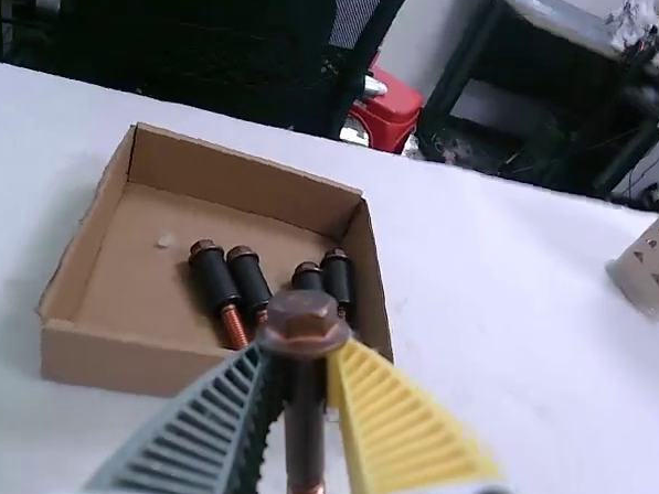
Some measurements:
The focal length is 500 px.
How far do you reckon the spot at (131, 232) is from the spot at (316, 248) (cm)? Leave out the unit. 11.2
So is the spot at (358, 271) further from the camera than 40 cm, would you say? no
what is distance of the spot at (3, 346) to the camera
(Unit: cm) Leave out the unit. 21.2
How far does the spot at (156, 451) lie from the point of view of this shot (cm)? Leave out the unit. 8.6
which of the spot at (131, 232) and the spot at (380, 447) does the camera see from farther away spot at (131, 232)
